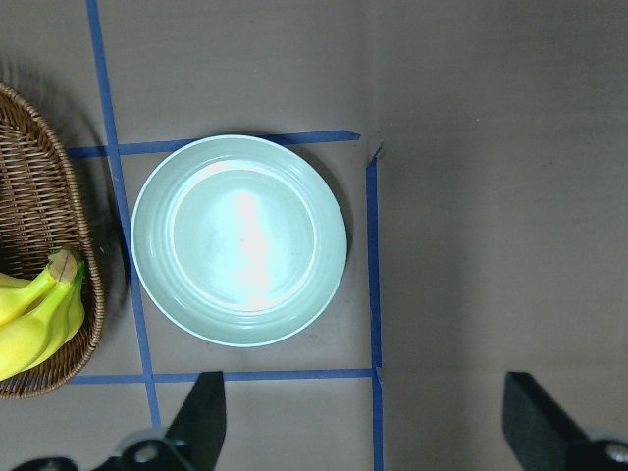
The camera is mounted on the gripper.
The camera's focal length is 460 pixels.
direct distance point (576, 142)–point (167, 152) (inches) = 14.6
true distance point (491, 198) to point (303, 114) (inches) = 7.4
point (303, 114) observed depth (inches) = 16.2
